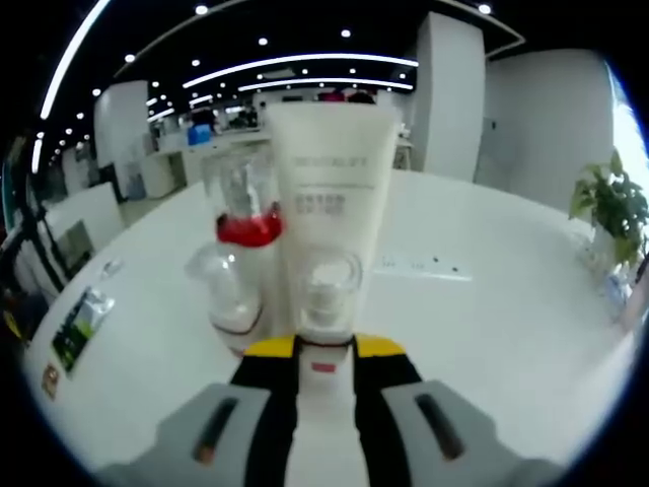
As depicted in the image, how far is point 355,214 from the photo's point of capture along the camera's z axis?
9.4 cm

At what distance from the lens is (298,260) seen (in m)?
0.103

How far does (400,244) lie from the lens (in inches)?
12.53

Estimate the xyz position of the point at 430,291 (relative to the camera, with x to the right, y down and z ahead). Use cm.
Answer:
(12.7, 6.2, 23.1)

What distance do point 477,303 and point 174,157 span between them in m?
3.852

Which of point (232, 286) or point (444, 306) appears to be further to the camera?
point (444, 306)

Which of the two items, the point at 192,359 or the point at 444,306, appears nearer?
the point at 192,359

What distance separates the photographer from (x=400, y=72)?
395.1 cm

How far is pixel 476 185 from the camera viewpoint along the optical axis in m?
0.678

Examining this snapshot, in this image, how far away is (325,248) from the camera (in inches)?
3.89

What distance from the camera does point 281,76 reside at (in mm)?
3870

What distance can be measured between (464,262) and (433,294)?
10.3 centimetres

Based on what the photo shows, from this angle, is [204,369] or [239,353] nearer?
[239,353]

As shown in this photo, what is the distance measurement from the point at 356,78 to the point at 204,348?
5903mm

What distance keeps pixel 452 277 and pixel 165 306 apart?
1.229 feet

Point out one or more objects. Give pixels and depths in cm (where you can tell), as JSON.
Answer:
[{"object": "tall white tube", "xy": [331, 193], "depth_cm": 8.9}, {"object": "low clear-capped bottle", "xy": [217, 296]}, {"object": "clear cap", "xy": [328, 289]}]

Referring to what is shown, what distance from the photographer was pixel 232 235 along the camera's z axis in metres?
0.102

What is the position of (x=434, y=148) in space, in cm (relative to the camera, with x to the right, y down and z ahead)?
(121.5, -102.9, 198.5)
